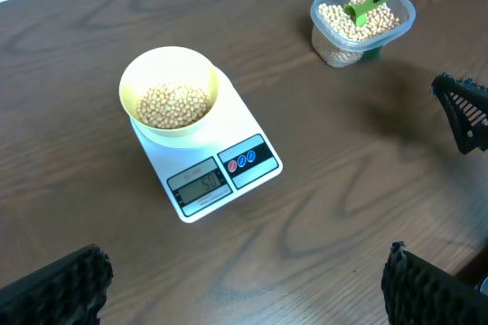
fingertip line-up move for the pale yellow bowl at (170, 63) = left: 10.3cm; up: 2.1cm
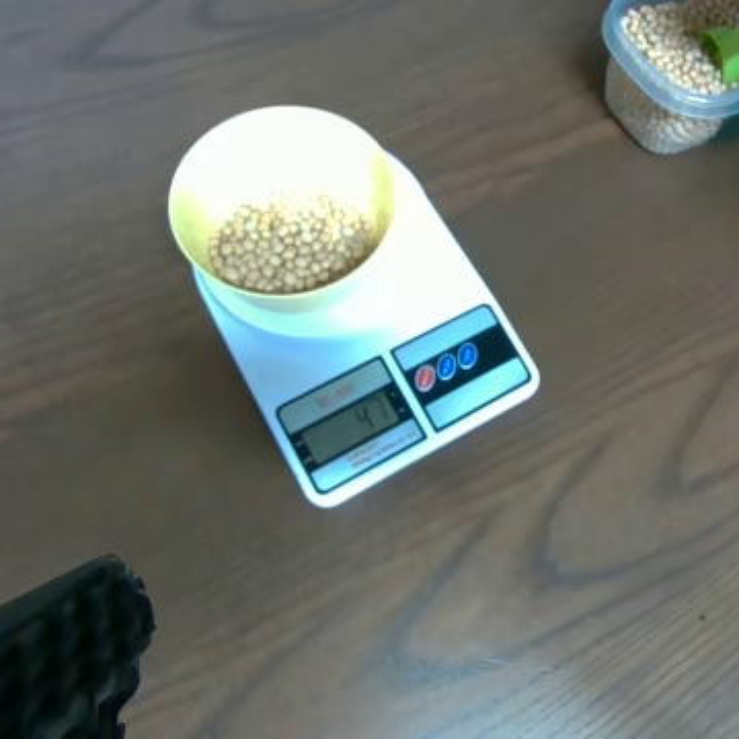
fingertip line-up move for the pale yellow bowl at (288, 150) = left: 10.1cm; up: 1.8cm
